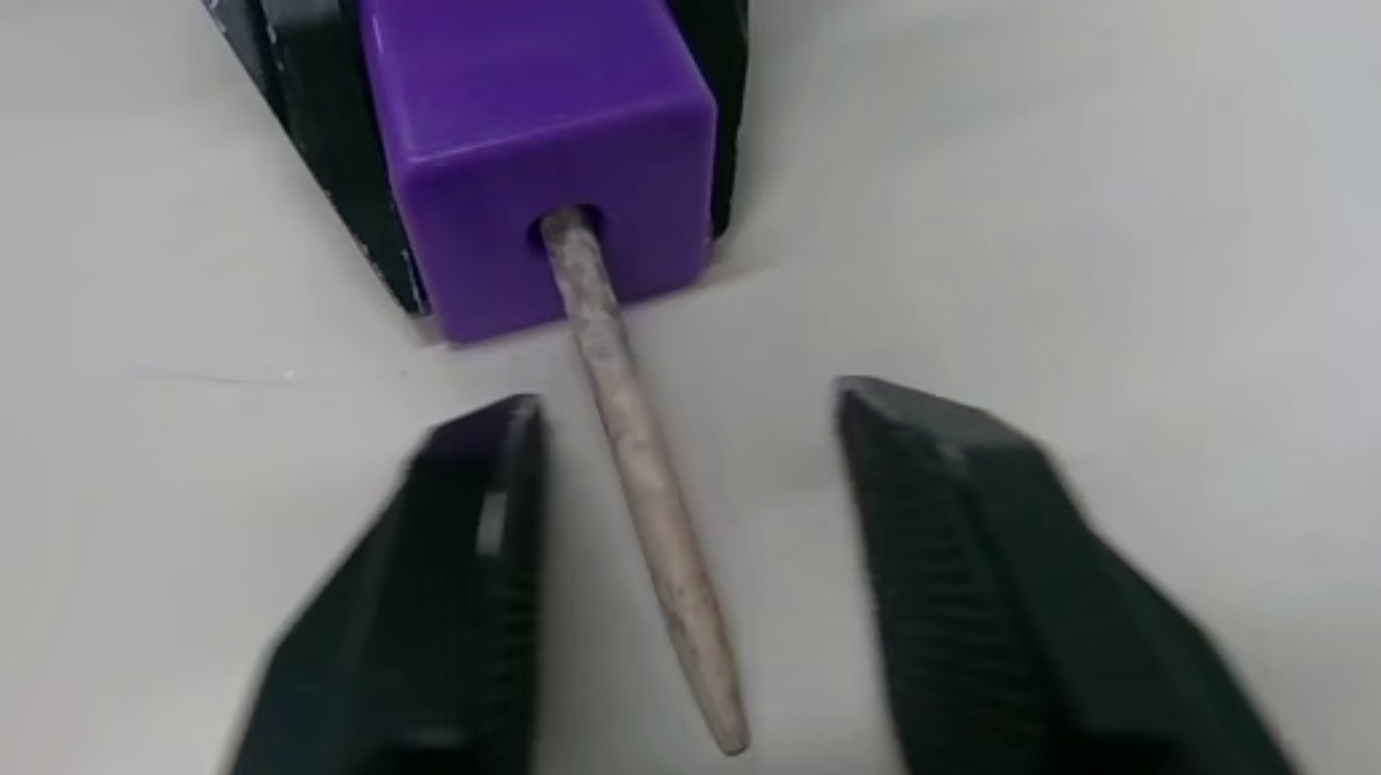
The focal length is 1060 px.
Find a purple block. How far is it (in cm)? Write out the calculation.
Location: (534, 79)
Edge pixels: (387, 158), (700, 80)
Span in pixels = sqrt((700 - 387)**2 + (158 - 80)**2) = 323 px
Real span ~ 2.8 cm
Depth = focal length * real span / span in pixels = 1060 * 2.8 / 323 = 9.2 cm
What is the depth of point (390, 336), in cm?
11.0
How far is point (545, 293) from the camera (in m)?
0.10
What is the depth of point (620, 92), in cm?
9.3
